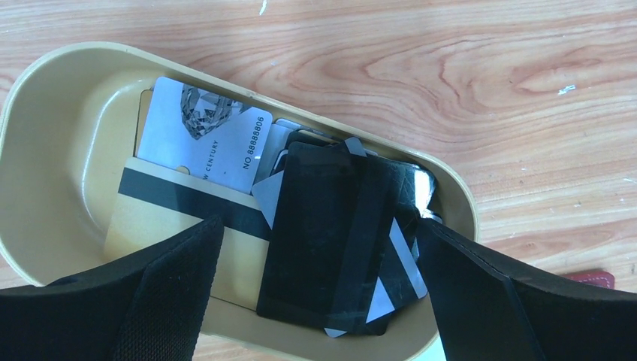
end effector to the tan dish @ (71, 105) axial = 0.039 metres
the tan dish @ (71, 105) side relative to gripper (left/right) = Left
